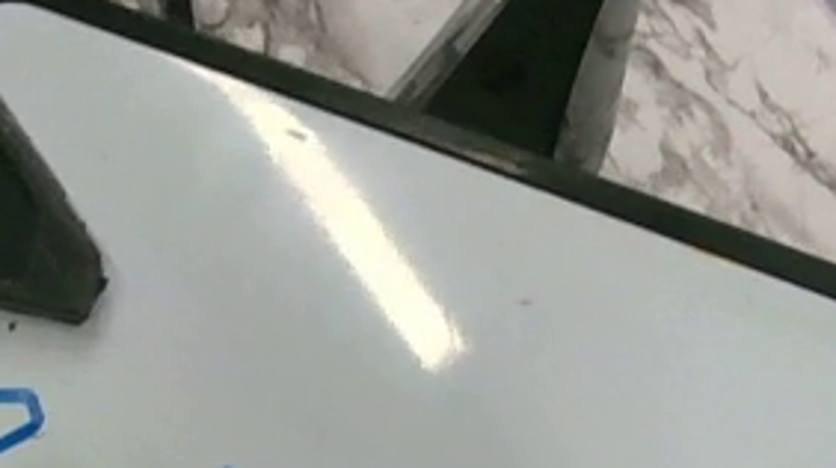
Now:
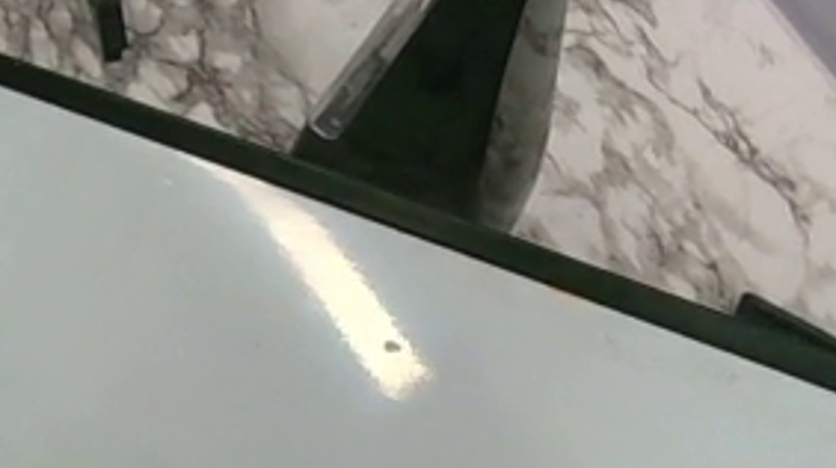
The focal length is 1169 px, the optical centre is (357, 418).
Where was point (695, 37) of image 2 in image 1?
[753, 40]
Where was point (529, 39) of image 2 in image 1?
[598, 36]
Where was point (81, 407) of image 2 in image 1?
[219, 358]
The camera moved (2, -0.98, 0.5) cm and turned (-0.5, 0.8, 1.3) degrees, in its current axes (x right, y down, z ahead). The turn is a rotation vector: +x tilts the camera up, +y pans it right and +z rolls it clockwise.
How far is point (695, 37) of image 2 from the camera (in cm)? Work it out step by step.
In image 1: (753, 40)
Lens distortion: small
Corrected for the turn = (753, 40) rotated by (0.5, -0.8, -1.3) degrees = (727, 22)
Parallax in x = 727 - 695 = 32 px
Pixels from centre = 727 - 357 = 370 px
Depth = (focal length × move right - pixels from centre × move ahead) / parallax = (1169 × 2 - 370 × 0.5) / 32 = (2338 - 185) / 32 = 2153 / 32 = 67.3 cm
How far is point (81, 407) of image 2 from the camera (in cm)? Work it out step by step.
In image 1: (219, 358)
Lens distortion: small
Corrected for the turn = (219, 358) rotated by (0.5, -0.8, -1.3) degrees = (201, 351)
Parallax in x = 201 - 81 = 120 px
Pixels from centre = 201 - 357 = -156 px
Depth = (focal length × move right - pixels from centre × move ahead) / parallax = (1169 × 2 - (-156) × 0.5) / 120 = (2338 - (-78)) / 120 = 2416 / 120 = 20.1 cm
